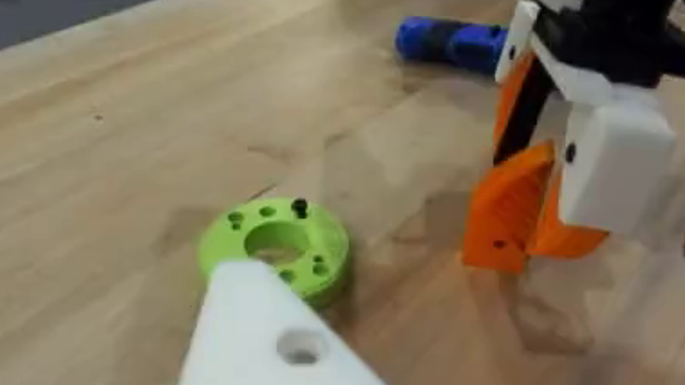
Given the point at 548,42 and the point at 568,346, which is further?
the point at 568,346

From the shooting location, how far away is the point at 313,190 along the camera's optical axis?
46.5cm

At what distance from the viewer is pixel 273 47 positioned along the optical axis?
63.5 centimetres

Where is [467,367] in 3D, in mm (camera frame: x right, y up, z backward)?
(67, -94, -349)

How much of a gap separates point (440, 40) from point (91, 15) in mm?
1196

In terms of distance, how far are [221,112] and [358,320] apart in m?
0.242

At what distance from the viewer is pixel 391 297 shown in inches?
15.21

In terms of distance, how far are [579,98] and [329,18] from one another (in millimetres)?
457

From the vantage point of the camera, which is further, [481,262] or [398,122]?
[398,122]

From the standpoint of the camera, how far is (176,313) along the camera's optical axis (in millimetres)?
375

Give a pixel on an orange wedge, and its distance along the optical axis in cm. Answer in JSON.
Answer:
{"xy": [510, 210], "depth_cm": 37.8}

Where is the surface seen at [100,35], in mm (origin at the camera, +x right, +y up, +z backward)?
(-229, 150, -643)

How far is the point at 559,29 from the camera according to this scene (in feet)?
0.940

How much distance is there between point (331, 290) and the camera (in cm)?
37.6

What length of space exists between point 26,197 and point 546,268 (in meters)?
0.343

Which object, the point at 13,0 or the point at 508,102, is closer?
the point at 508,102

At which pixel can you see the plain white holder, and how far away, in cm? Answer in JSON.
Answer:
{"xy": [288, 382], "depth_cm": 10.2}

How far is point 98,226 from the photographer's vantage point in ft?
1.408

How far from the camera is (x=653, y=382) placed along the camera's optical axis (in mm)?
343
